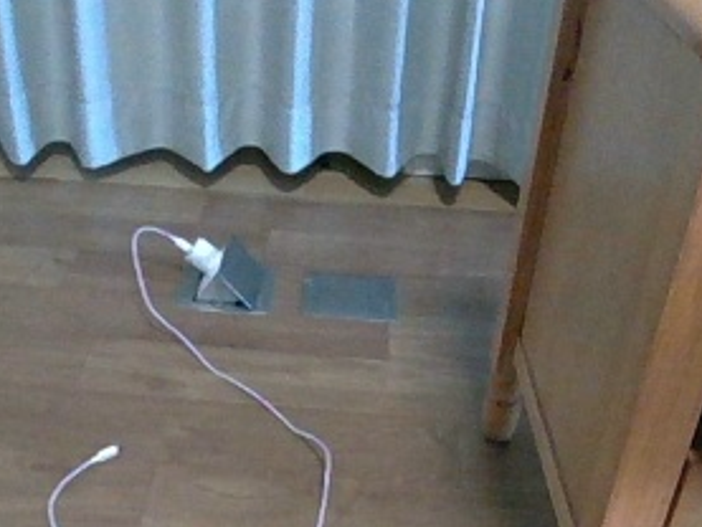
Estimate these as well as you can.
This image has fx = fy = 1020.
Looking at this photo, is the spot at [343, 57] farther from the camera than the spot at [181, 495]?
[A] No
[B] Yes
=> [B] Yes
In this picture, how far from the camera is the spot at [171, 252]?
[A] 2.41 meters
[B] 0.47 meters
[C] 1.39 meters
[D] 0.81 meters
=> [C] 1.39 meters
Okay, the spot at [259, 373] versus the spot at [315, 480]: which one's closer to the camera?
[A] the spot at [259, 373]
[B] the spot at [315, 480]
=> [B] the spot at [315, 480]
